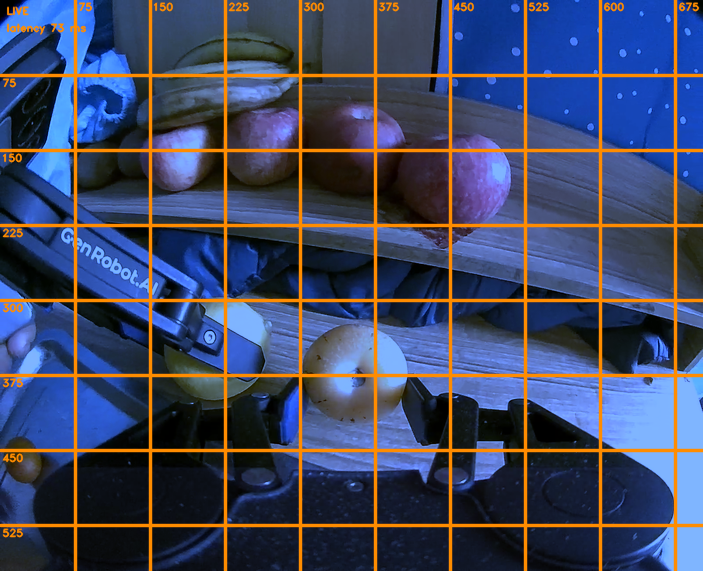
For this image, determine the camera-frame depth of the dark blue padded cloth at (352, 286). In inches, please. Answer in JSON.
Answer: {"estimate_in": 8.7}
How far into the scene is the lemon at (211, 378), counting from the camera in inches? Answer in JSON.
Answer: {"estimate_in": 5.7}
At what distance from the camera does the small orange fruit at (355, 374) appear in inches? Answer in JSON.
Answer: {"estimate_in": 5.0}
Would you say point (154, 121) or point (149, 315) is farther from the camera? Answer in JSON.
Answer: {"estimate": "point (154, 121)"}
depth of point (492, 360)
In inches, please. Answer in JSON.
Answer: {"estimate_in": 8.0}
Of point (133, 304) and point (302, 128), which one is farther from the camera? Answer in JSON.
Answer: {"estimate": "point (302, 128)"}
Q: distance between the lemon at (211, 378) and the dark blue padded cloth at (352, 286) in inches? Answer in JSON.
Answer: {"estimate_in": 4.4}
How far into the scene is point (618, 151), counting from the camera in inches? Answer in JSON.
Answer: {"estimate_in": 7.2}
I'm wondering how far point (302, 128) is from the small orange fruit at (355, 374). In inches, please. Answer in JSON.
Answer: {"estimate_in": 6.8}
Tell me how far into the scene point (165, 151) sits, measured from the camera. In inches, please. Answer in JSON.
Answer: {"estimate_in": 7.5}
